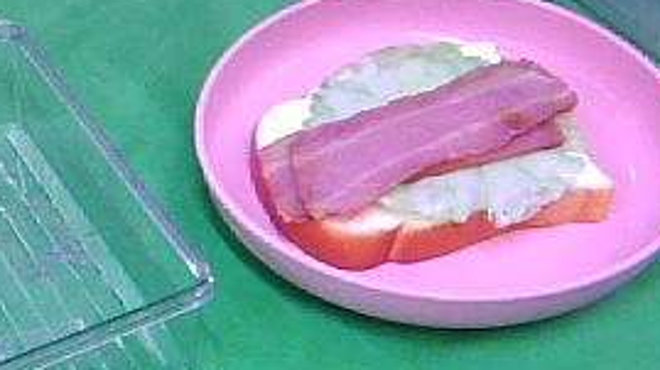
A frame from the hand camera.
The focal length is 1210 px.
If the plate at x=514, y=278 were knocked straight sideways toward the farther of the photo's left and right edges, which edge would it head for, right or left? left
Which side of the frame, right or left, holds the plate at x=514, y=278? right
